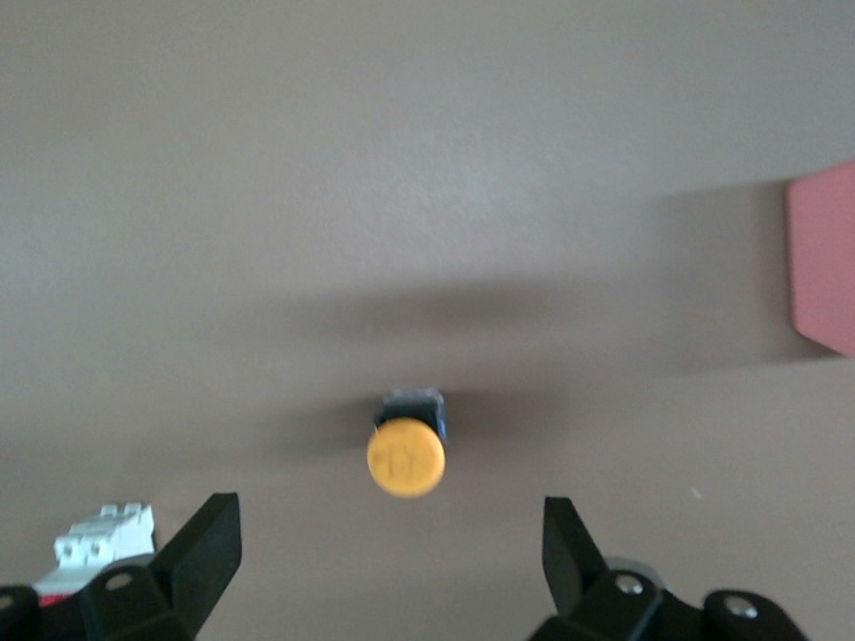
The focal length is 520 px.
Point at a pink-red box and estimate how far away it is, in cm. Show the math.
Position in the image: (822, 261)
Opposite edges: (819, 172), (819, 343)
Apparent size = 343 - 172 = 171 px
True size ≈ 9.6 cm
Distance = focal length * true size / apparent size = 520 * 9.6 / 171 = 29.2 cm
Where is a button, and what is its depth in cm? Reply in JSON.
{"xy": [405, 457], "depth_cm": 26.1}
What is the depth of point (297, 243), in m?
0.327
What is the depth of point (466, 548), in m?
0.351
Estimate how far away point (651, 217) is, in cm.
31.3
